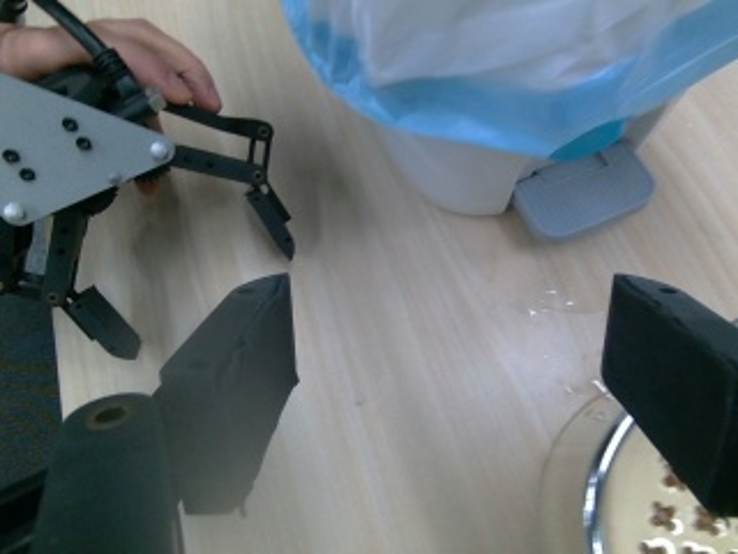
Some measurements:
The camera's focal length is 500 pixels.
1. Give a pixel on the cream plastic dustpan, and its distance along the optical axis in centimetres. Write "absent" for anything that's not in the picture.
absent
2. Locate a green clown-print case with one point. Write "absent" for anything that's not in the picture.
absent
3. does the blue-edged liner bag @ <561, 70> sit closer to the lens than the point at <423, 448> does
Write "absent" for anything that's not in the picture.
Yes
